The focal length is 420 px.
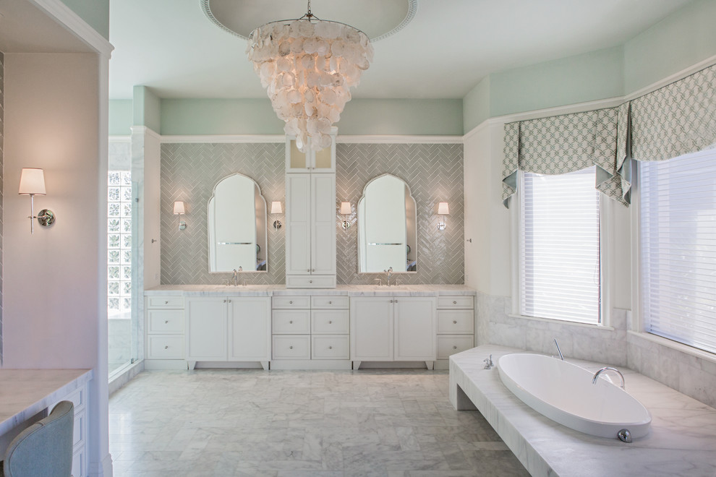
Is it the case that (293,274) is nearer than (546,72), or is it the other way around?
(546,72)

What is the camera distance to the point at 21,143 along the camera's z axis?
2398 mm

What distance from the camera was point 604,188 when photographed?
356 cm

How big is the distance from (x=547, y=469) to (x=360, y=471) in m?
1.15

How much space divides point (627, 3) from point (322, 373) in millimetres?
4188

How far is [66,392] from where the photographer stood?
7.16 ft

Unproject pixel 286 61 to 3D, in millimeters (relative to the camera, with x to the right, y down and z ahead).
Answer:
(-376, -938, 2193)

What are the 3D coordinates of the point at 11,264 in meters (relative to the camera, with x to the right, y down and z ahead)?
(-2.00, 0.15, 2.40)

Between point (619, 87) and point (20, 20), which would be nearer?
point (20, 20)

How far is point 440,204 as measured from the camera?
493 centimetres

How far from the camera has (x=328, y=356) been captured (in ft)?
15.1

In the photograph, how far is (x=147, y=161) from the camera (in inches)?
183

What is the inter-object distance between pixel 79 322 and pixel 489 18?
137 inches

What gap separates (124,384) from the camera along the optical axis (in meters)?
4.19

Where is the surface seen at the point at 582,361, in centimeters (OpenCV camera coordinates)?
(201, 110, 371)

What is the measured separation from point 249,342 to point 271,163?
211 centimetres

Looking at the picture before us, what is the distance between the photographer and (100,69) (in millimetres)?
2410

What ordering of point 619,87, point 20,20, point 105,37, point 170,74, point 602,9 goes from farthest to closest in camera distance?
point 170,74, point 619,87, point 602,9, point 105,37, point 20,20

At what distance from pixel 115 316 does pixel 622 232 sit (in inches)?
209

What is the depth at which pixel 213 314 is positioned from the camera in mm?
4539

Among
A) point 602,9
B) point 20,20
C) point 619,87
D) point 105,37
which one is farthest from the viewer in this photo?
point 619,87

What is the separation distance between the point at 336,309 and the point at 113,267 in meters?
2.66

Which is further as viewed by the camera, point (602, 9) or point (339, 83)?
point (602, 9)
